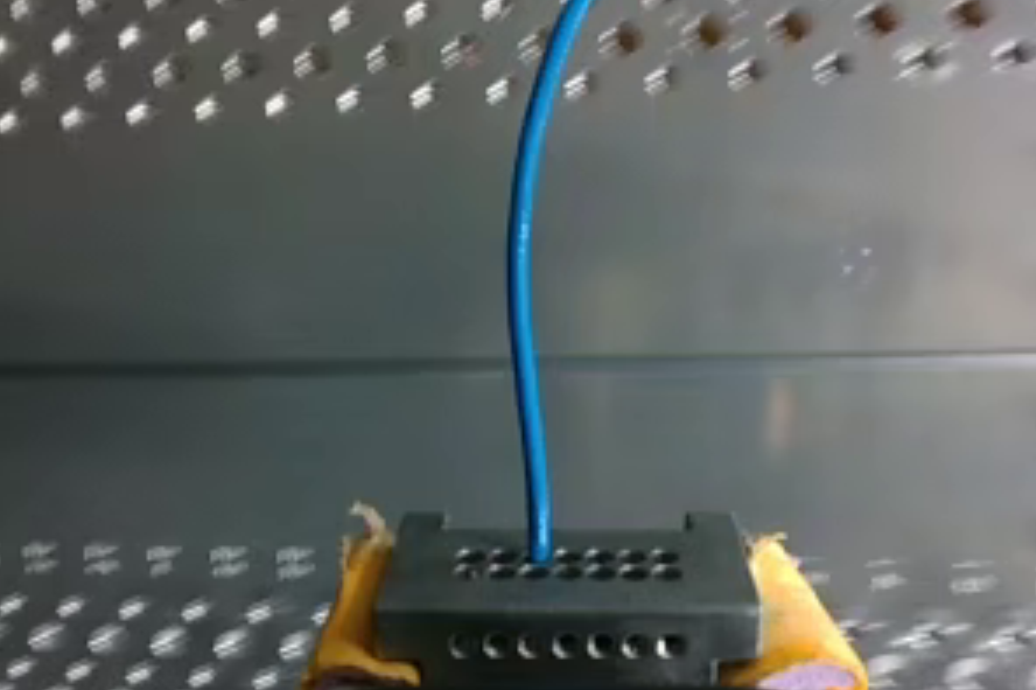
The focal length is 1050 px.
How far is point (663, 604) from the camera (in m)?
0.116
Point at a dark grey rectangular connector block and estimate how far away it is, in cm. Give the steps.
Pixel: (635, 611)
Edge pixels: (379, 600), (757, 600)
Size in pixels = 757 − 379 = 378 px
Real size ≈ 4.2 cm
Depth = focal length × real size ÷ size in pixels = 1050 × 4.2 ÷ 378 = 11.7 cm
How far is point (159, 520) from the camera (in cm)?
30.1
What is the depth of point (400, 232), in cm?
27.5
